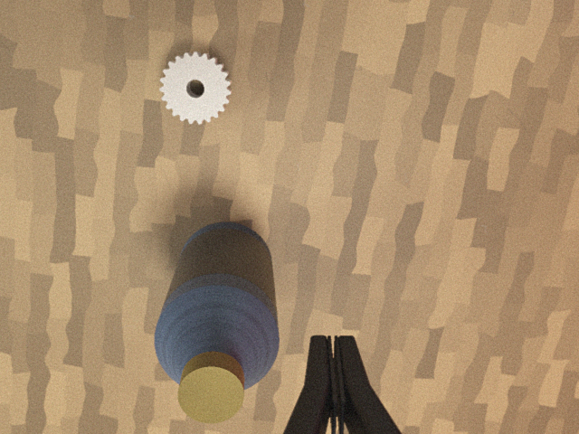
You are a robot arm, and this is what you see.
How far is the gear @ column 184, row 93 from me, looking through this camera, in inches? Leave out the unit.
13.4
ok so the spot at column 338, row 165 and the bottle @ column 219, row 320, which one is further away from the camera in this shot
spot at column 338, row 165
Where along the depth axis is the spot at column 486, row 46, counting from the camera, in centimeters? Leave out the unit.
36.5
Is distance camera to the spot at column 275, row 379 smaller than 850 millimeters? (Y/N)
Y
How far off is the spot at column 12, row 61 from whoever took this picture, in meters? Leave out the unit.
0.349
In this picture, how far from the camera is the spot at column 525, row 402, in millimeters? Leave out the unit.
451
